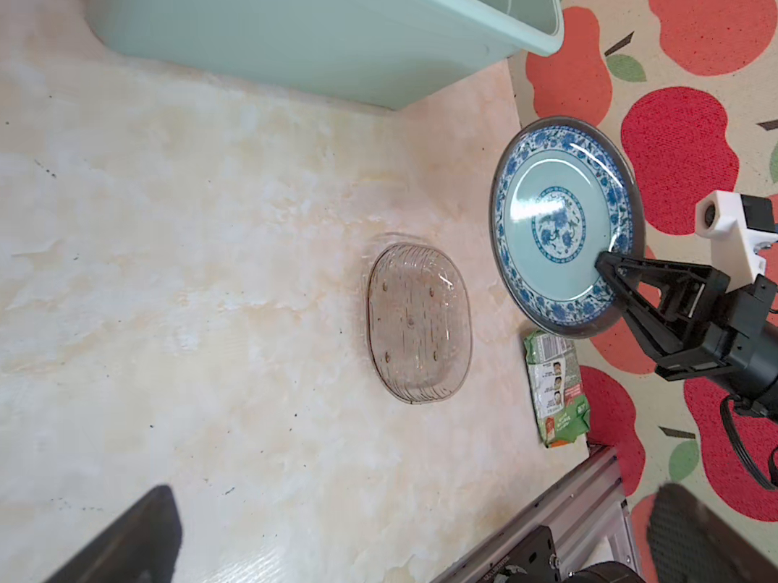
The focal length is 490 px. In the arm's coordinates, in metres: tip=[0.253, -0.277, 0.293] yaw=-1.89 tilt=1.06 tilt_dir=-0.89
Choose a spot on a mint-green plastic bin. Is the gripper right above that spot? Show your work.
Mint-green plastic bin: at (367, 11)
Spot straight below the gripper: (80, 456)
Error right in the image ≈ 0.087 m
Error up in the image ≈ 0.264 m
Image right, in the arm's axes = (cos(yaw), sin(yaw)) = (cos(-1.89), sin(-1.89)) = (-0.314, -0.949)
Image up, in the arm's axes = (-sin(yaw), cos(yaw)) = (0.949, -0.314)
Move = error right × image right + error up × image up = 0.087 × (-0.314, -0.949) + 0.264 × (0.949, -0.314) = (0.223, -0.165) m
New position = tip + move = (0.253, -0.277) + (0.223, -0.165) = (0.476, -0.442) m
Length of the move = √(0.223² + (-0.165)²) = 0.277 m
Lined up (within 0.02 m)? 0.277 ≥ 0.02, so no
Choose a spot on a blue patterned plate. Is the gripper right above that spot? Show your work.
Blue patterned plate: at (565, 197)
Spot straight below the gripper: (80, 456)
Error right in the image ≈ 0.242 m
Error up in the image ≈ 0.164 m
Image right, in the arm's axes = (cos(yaw), sin(yaw)) = (cos(-1.89), sin(-1.89)) = (-0.314, -0.949)
Image up, in the arm's axes = (-sin(yaw), cos(yaw)) = (0.949, -0.314)
Move = error right × image right + error up × image up = 0.242 × (-0.314, -0.949) + 0.164 × (0.949, -0.314) = (0.080, -0.281) m
New position = tip + move = (0.253, -0.277) + (0.080, -0.281) = (0.333, -0.558) m
Length of the move = √(0.080² + (-0.281)²) = 0.292 m
Lined up (within 0.02 m)? 0.292 ≥ 0.02, so no
